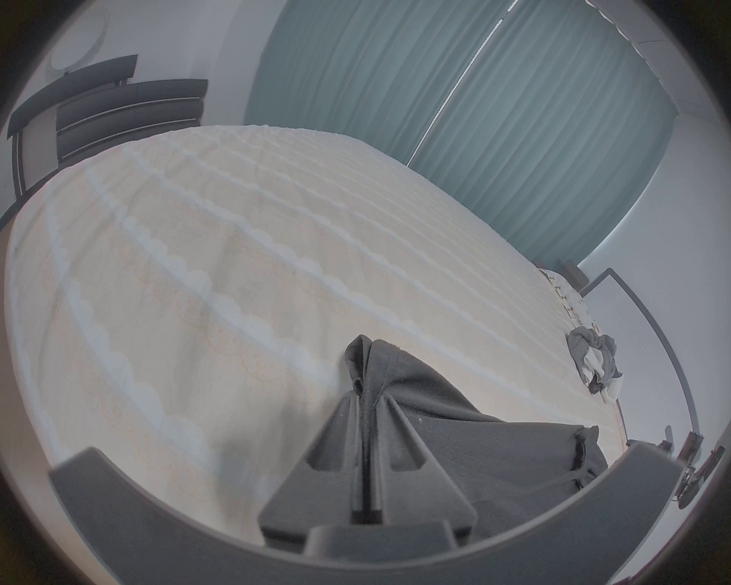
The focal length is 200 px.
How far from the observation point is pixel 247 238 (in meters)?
0.162

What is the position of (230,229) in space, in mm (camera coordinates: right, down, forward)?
(-125, -59, 158)

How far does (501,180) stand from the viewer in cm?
113.4

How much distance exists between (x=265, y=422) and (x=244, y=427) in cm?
1.2

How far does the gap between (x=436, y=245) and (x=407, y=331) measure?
0.240 meters

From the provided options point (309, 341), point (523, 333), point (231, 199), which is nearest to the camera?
point (309, 341)

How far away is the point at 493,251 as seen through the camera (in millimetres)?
611

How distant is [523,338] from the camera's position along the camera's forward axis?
30.0 centimetres

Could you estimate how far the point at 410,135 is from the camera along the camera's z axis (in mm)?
1159

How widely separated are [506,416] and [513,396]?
0.036 m

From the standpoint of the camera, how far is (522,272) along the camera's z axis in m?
0.687

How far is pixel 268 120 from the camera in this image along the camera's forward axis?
4.311 ft

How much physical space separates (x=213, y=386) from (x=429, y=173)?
1.623 m

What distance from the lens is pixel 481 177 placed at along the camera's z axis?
117.7 centimetres

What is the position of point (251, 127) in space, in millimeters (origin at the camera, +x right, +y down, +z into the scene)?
(-298, -435, 381)

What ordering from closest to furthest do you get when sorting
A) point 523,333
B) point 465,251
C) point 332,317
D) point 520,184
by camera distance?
point 332,317, point 523,333, point 465,251, point 520,184

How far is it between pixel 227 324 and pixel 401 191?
1.810 ft

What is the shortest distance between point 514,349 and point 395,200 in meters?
0.386

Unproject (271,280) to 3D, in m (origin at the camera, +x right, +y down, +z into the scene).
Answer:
(-0.074, -0.010, 0.149)

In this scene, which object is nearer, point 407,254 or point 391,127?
point 407,254

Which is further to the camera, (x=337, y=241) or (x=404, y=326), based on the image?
(x=337, y=241)

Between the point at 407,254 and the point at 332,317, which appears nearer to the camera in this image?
the point at 332,317

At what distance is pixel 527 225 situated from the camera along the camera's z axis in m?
1.234
